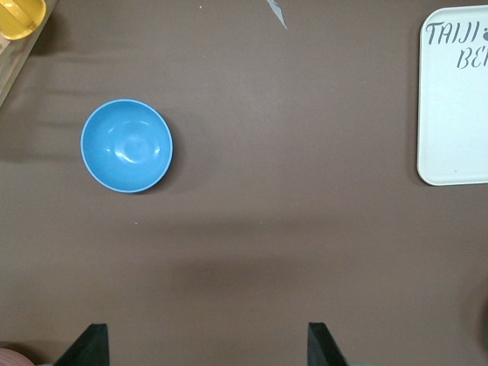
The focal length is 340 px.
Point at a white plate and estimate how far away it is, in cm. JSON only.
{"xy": [463, 40], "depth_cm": 51.1}
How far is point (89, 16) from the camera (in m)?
0.516
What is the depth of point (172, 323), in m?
0.586
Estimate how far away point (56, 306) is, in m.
0.585
